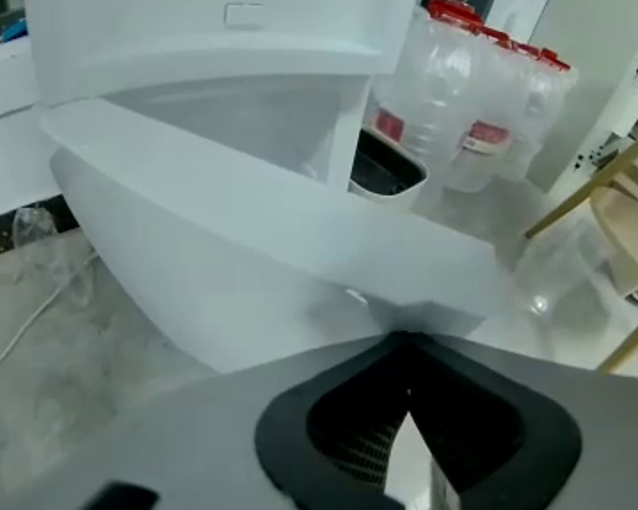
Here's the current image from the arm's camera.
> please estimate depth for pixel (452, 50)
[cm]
37.3 cm
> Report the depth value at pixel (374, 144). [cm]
55.5 cm
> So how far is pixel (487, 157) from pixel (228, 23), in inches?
30.3 in
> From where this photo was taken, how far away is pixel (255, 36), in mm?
173 mm
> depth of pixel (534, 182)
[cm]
86.1 cm
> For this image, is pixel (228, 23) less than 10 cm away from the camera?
no
